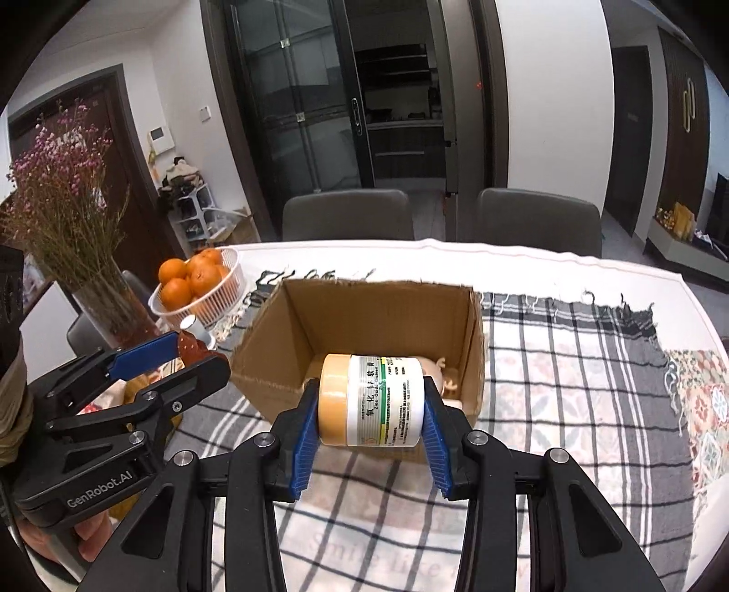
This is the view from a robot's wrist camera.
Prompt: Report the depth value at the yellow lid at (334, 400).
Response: 0.10 metres

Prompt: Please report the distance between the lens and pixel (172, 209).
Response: 1.53 metres

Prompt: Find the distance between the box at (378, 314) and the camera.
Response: 0.34 metres

